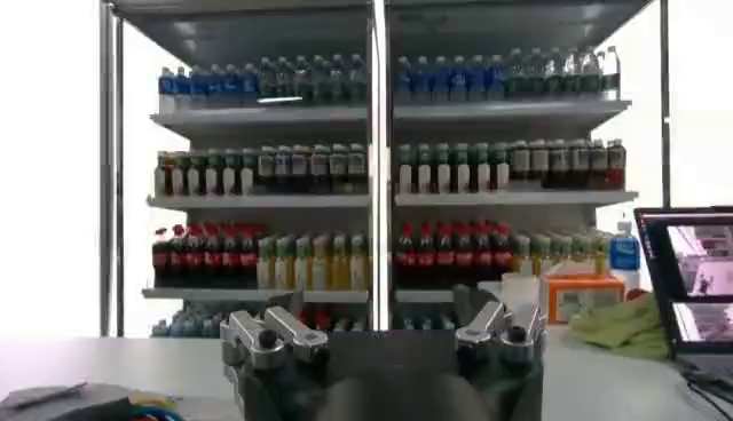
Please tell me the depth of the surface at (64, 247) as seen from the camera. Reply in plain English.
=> The distance between the camera and the surface at (64, 247) comes out to 2.21 m.
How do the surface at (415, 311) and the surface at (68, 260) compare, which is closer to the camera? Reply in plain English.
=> From the camera's viewpoint, the closer of the surface at (415, 311) and the surface at (68, 260) is the surface at (415, 311).
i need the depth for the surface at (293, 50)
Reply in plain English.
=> The range from the camera to the surface at (293, 50) is 1.71 m.
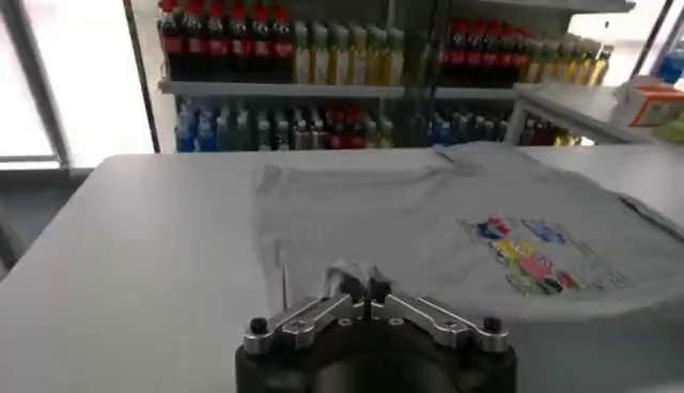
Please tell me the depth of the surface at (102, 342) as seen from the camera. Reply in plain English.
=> The distance between the camera and the surface at (102, 342) comes out to 0.28 m.
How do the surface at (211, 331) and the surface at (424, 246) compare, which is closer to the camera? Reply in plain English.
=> From the camera's viewpoint, the closer of the surface at (211, 331) and the surface at (424, 246) is the surface at (211, 331).
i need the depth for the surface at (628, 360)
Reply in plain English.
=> The range from the camera to the surface at (628, 360) is 0.31 m.
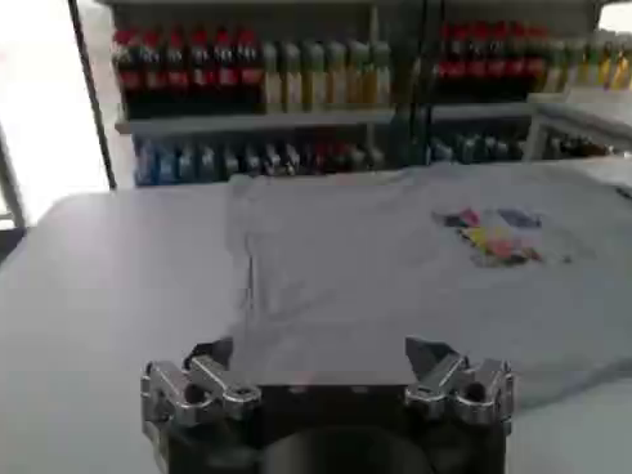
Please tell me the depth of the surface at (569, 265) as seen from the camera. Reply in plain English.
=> The distance between the camera and the surface at (569, 265) comes out to 0.46 m.
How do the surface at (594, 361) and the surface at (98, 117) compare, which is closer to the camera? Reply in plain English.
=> From the camera's viewpoint, the closer of the surface at (594, 361) and the surface at (98, 117) is the surface at (594, 361).
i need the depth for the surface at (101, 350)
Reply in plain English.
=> The range from the camera to the surface at (101, 350) is 0.34 m.
